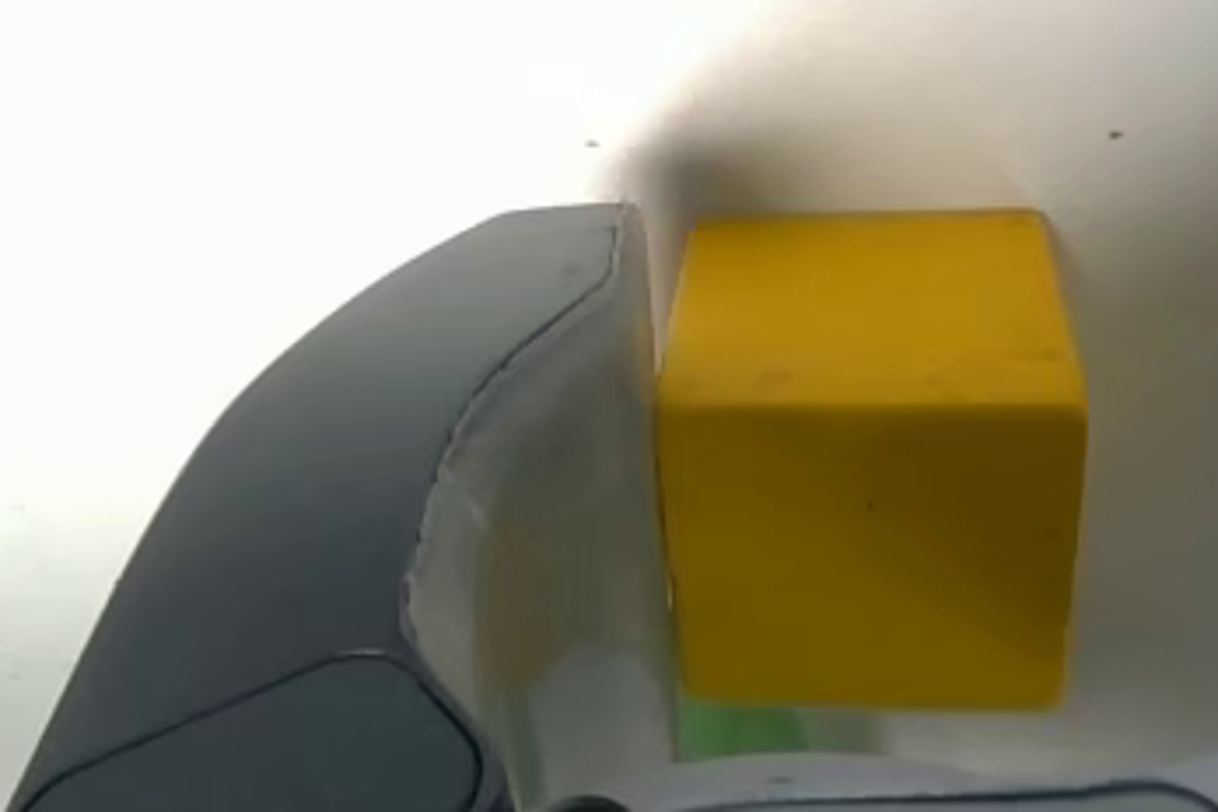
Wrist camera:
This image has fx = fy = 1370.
Is the yellow cube @ [869, 397] too wide for gripper fingers that max out at 7 centimeters? No.
Should the yellow cube @ [869, 397] be moved right or left so that it lands in the horizontal middle of the photo? Left.
